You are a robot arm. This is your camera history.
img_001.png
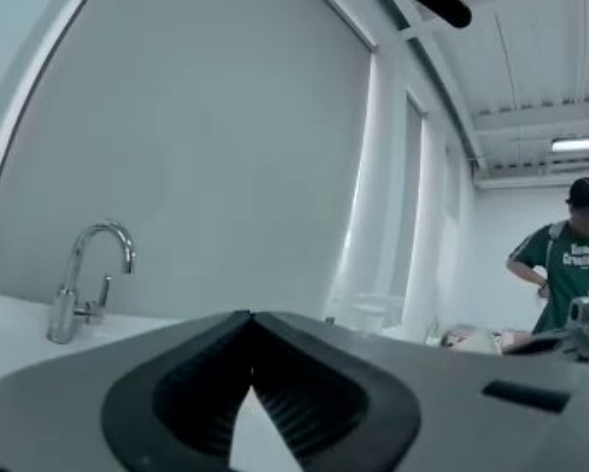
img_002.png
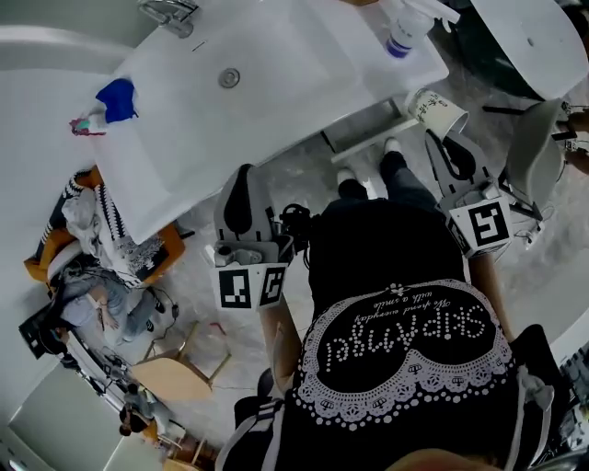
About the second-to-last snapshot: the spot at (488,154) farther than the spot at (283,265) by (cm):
208.6
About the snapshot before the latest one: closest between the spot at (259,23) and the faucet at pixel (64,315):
faucet at pixel (64,315)
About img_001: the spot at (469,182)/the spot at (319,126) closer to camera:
spot at (319,126)
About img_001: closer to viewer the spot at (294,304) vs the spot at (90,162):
spot at (90,162)
